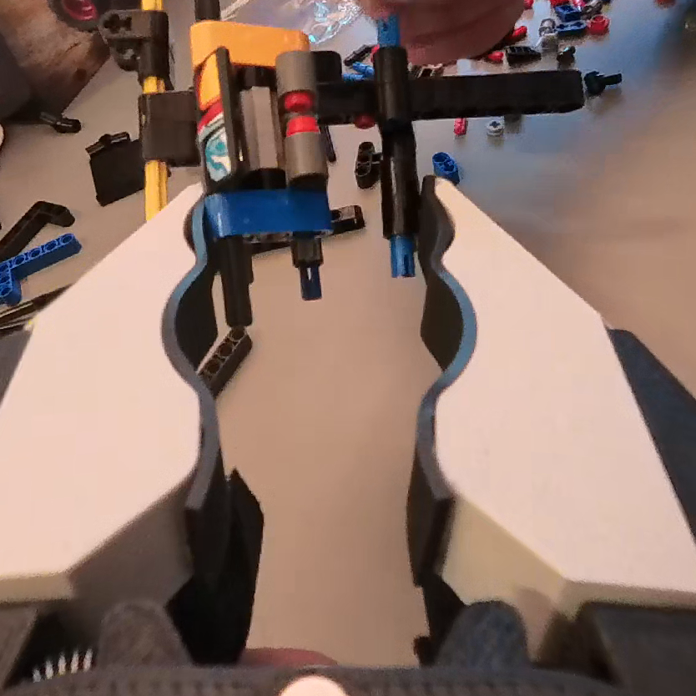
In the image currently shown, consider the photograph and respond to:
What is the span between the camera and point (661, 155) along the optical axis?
0.274 metres

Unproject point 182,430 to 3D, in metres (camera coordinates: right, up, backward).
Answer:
(-0.019, -0.009, -0.079)

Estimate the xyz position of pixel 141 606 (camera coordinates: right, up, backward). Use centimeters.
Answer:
(-1.9, -2.2, -6.3)

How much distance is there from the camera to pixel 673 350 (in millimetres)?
228

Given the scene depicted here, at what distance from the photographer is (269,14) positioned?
15.64 inches

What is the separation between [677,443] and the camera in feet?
0.261

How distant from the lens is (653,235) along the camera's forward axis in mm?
254

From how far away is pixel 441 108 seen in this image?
0.128 m

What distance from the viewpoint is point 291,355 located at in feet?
0.844

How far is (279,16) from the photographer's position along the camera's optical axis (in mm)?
395

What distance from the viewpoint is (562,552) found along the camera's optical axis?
69mm
